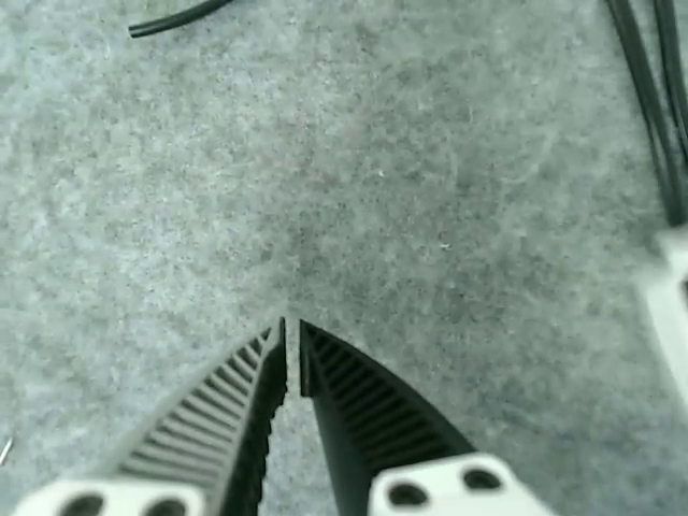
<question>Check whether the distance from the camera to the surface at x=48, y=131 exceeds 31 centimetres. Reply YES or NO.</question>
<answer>NO</answer>
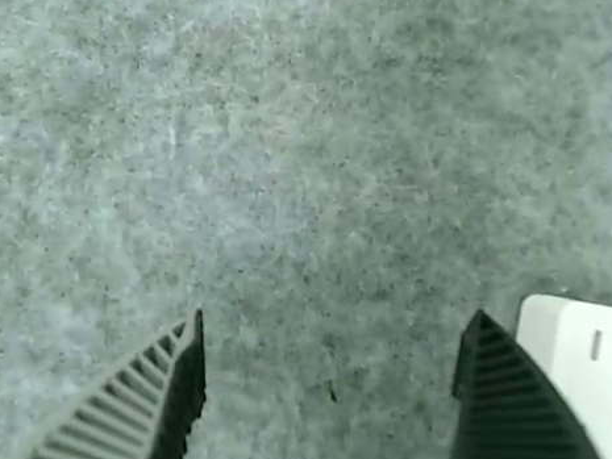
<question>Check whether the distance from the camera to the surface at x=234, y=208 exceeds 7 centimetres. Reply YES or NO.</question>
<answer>YES</answer>
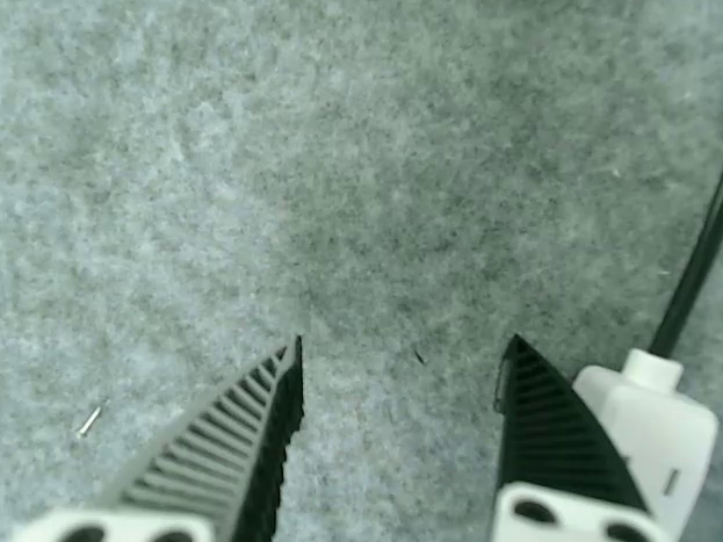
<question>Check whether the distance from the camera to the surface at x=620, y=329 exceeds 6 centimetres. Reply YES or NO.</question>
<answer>YES</answer>
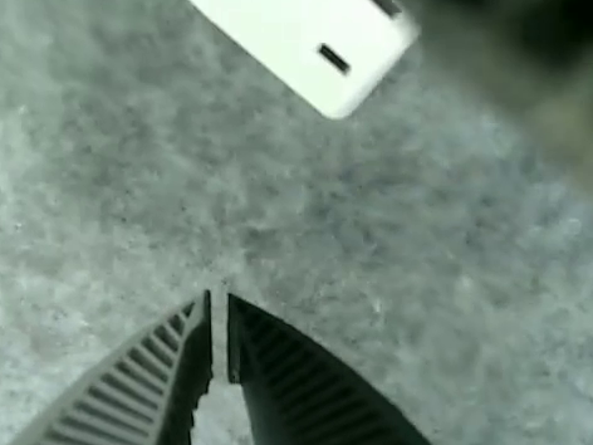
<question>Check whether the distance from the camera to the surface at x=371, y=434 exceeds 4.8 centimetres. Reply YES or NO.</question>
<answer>YES</answer>
